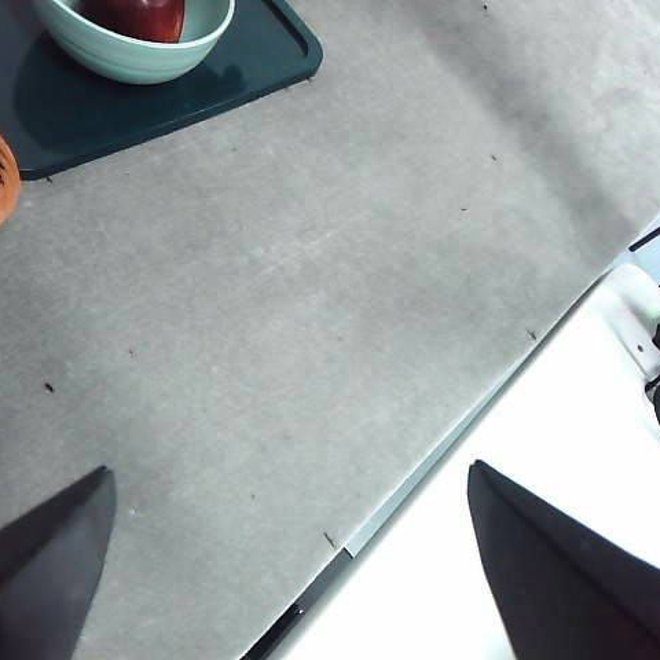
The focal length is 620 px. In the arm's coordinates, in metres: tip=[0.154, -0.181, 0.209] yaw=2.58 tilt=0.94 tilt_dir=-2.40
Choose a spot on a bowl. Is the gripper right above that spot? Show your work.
Bowl: at (140, 57)
Where the gripper would land: (150, 607)
Gap right in the image: about -0.045 m
Gap up in the image: about 0.266 m
Image right, in the arm's axes = (cos(yaw), sin(yaw)) = (cos(2.58), sin(2.58)) = (-0.846, 0.533)
Image up, in the arm's axes = (-sin(yaw), cos(yaw)) = (-0.533, -0.846)
Move = gap right * image right + gap up * image up = -0.045 * (-0.846, 0.533) + 0.266 * (-0.533, -0.846) = (-0.104, -0.249) m
New position = tip + move = (0.154, -0.181) + (-0.104, -0.249) = (0.050, -0.430) m
Length of the move = sqrt((-0.104)^2 + (-0.249)^2) = 0.270 m
Lined up (within 0.02 m)? 0.270 >= 0.02, so no
